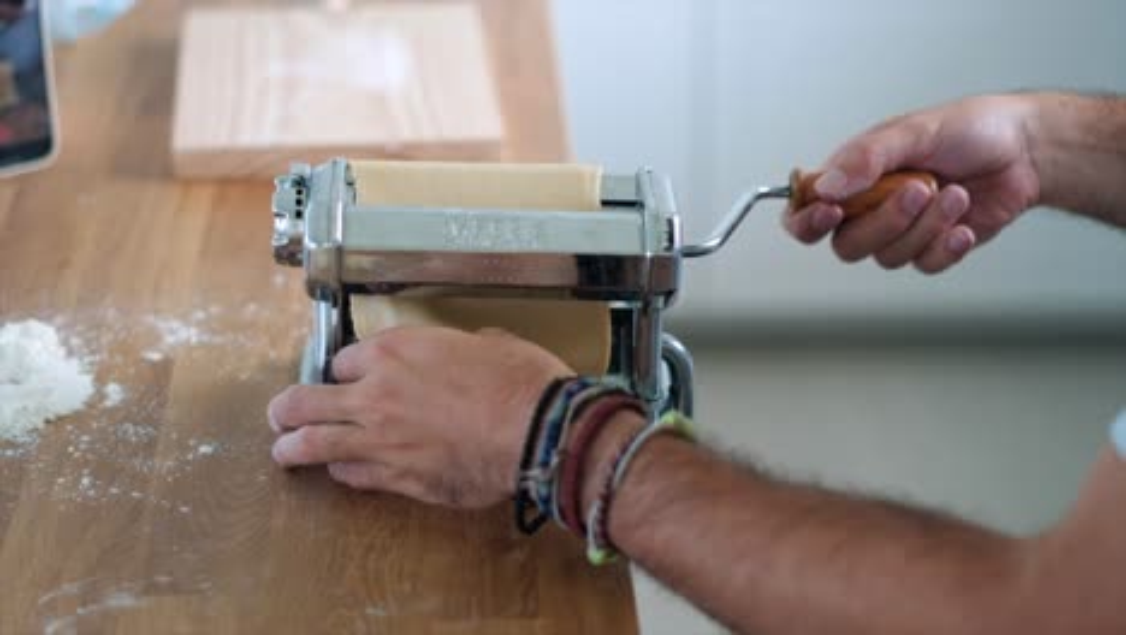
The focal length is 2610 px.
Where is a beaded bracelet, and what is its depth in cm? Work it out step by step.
Location: (528, 458)
Endpoints: (520, 530), (552, 381)
Size in pixels = √((552 − 520)² + (530 − 381)²) = 152 px
Physical size ≈ 6.8 cm
Distance = focal length × physical size / size in pixels = 2610 × 6.8 / 152 = 116.8 cm
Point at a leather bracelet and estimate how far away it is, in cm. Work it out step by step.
Location: (581, 453)
Endpoints: (564, 525), (614, 393)
Size in pixels = √((614 − 564)² + (525 − 393)²) = 141 px
Physical size ≈ 6.1 cm
Distance = focal length × physical size / size in pixels = 2610 × 6.1 / 141 = 112.9 cm
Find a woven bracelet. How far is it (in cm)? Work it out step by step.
Location: (619, 475)
Endpoints: (588, 559), (670, 412)
Size in pixels = √((670 − 588)² + (559 − 412)²) = 168 px
Physical size ≈ 7.3 cm
Distance = focal length × physical size / size in pixels = 2610 × 7.3 / 168 = 113.4 cm
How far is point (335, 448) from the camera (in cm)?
119.4
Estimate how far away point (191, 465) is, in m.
1.214
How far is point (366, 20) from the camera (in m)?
1.619
